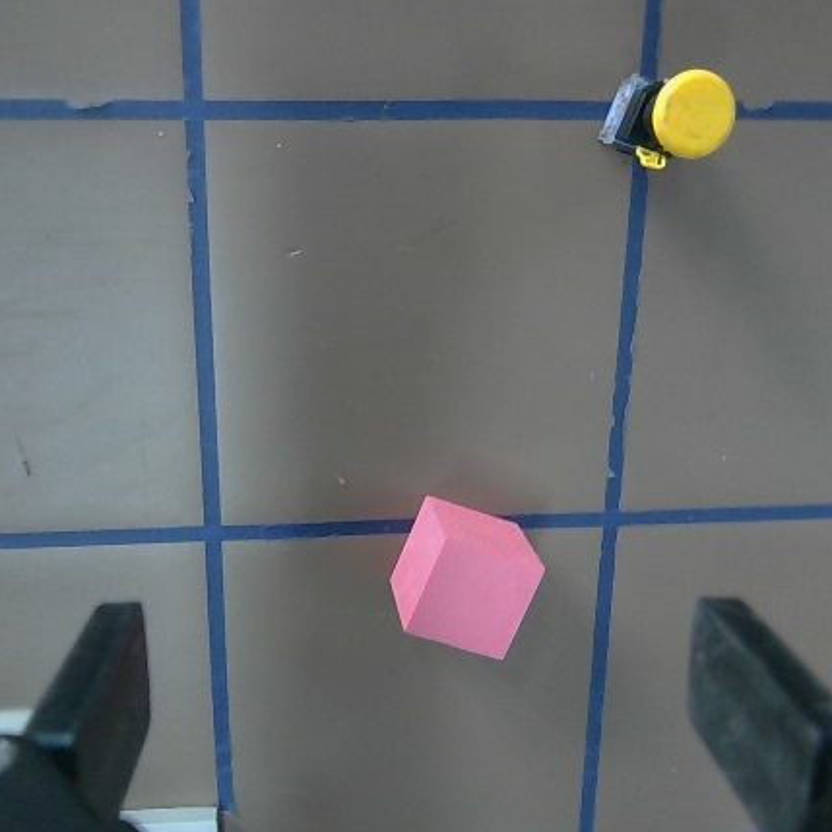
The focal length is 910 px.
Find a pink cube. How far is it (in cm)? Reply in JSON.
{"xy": [468, 573], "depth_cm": 47.7}
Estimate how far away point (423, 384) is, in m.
0.52
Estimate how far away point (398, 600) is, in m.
0.51
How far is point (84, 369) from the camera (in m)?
0.50
